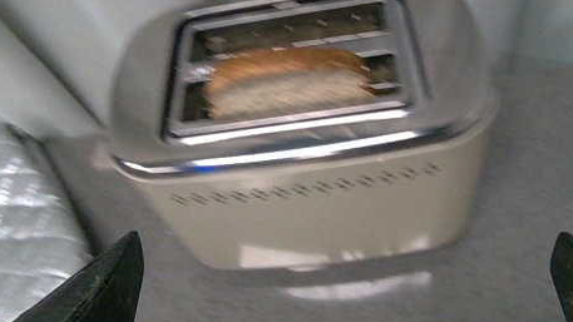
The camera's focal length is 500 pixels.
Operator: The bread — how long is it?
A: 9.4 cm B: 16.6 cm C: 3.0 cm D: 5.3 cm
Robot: A
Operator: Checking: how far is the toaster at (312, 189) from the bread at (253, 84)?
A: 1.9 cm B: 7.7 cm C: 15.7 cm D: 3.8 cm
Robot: B
